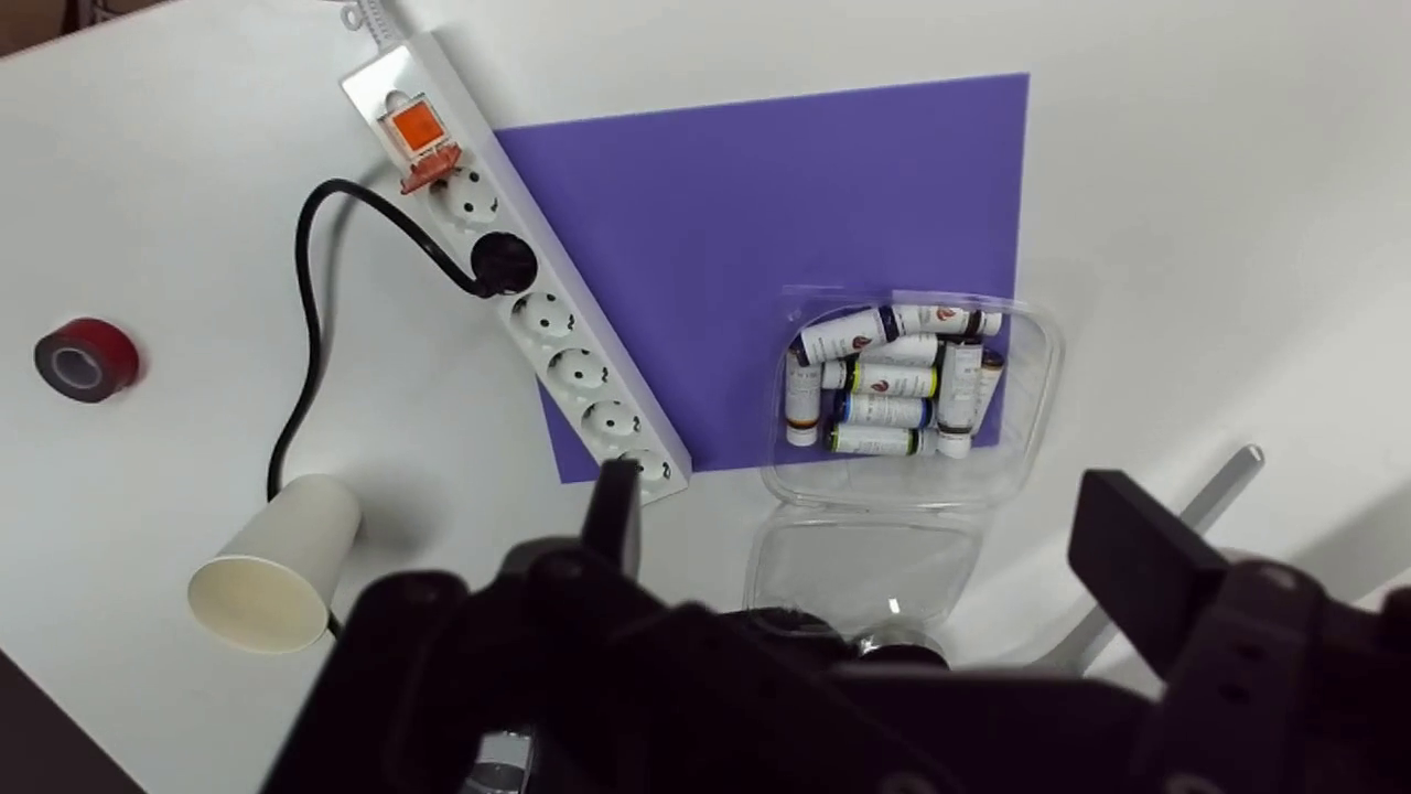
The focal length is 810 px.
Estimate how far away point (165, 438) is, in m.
0.592
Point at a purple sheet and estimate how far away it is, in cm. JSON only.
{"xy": [722, 202], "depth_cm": 51.1}
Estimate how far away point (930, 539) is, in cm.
64.6
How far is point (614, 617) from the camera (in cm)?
10.1
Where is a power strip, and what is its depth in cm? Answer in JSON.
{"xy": [409, 95], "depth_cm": 43.8}
